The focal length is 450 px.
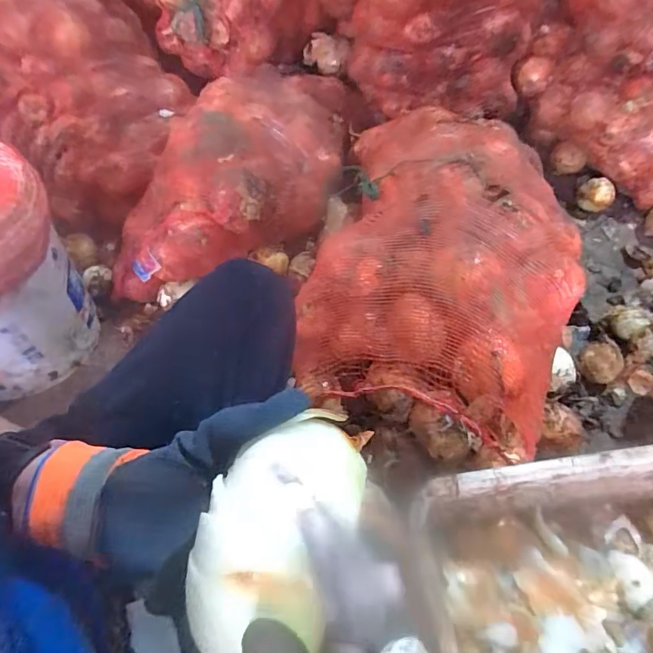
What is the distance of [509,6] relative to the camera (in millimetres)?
883

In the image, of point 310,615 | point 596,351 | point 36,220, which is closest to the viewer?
point 310,615

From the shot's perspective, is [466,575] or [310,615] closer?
[310,615]

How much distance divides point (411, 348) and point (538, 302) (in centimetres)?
18.9

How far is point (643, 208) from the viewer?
1059 mm

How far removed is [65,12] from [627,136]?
3.862 ft

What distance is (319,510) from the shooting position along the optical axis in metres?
0.190

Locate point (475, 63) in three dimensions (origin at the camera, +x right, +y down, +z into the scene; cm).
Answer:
(30.4, -53.8, 92.8)

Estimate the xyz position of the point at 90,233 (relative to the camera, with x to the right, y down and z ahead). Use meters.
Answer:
(-0.448, -0.176, 0.860)

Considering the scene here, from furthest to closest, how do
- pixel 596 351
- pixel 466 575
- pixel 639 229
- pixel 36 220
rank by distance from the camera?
pixel 639 229 > pixel 596 351 > pixel 36 220 > pixel 466 575

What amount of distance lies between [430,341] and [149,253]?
1.577ft

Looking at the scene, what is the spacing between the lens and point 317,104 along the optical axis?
87.2 centimetres

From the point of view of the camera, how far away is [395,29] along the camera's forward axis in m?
0.905

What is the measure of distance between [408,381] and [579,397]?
0.363m

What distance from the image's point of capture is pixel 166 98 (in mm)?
881

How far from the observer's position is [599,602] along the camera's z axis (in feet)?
1.609

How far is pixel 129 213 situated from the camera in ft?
2.702

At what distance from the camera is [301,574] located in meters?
0.167

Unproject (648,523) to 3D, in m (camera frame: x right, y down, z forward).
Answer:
(0.435, 0.266, 0.613)

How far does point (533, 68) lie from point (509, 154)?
0.601 metres

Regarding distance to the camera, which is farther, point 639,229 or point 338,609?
point 639,229

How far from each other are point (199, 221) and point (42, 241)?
21.4 centimetres

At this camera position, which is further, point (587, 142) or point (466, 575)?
point (587, 142)
